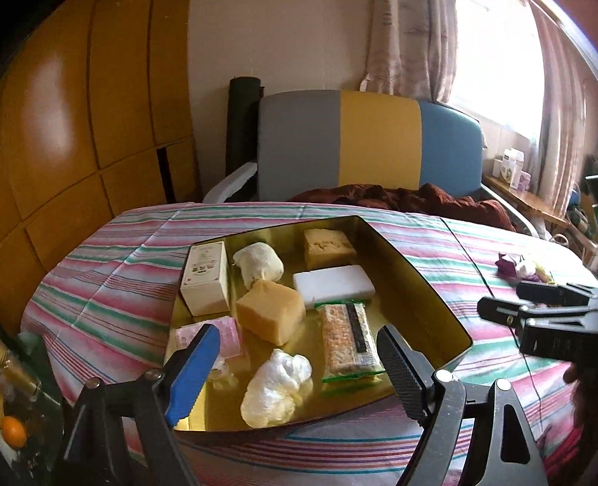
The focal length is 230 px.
1. How much more distant than the white box at (205, 278) is the brown cloth at (412, 199)?
A. 83.0 cm
B. 55.7 cm
B. 55.7 cm
2. The gold tray at (416, 278) — depth?
A. 74.1 cm
B. 42.8 cm
C. 24.7 cm
C. 24.7 cm
3. What depth would a depth sensor at the camera report for the surface at (264, 367)?
A. 16.8 cm
B. 8.9 cm
C. 32.0 cm
D. 4.7 cm
A. 16.8 cm
